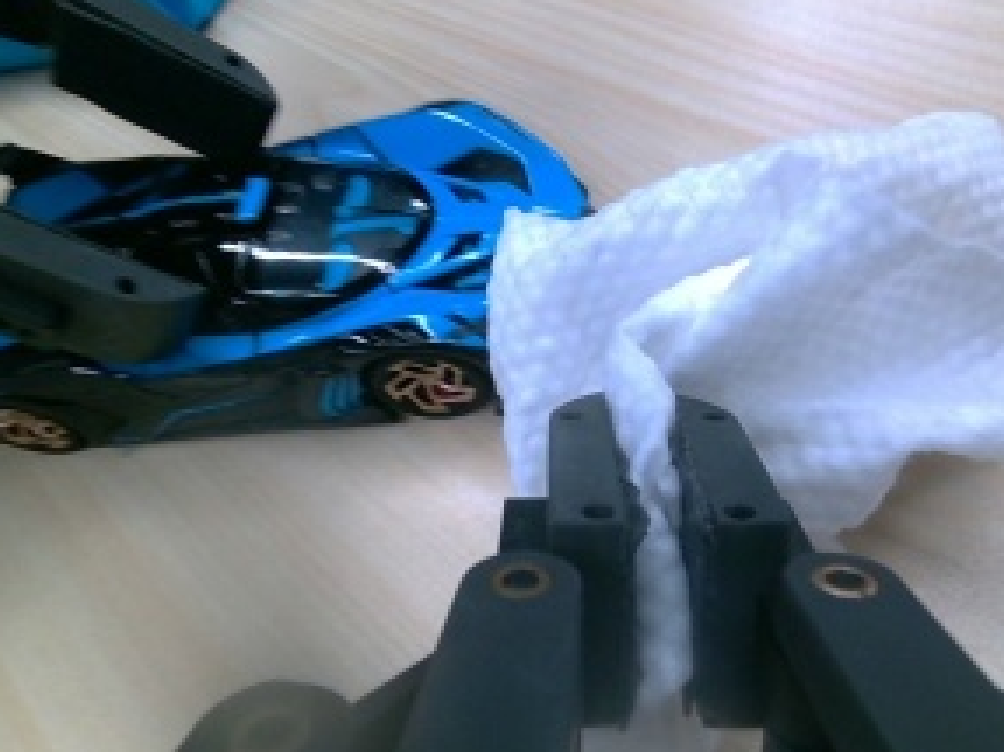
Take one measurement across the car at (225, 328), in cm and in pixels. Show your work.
Real span ~ 5.6 cm
Edge pixels: (209, 161), (236, 432)
Span in pixels = sqrt((236 - 209)**2 + (432 - 161)**2) = 272 px
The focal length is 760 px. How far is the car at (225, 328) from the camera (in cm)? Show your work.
Distance = focal length * real span / span in pixels = 760 * 5.6 / 272 = 15.6 cm
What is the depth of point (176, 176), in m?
0.156
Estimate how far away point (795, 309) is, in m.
0.089
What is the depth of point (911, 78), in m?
0.170
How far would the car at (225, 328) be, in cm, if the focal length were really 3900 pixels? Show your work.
Distance = focal length * real span / span in pixels = 3900 * 5.6 / 272 = 80.3 cm
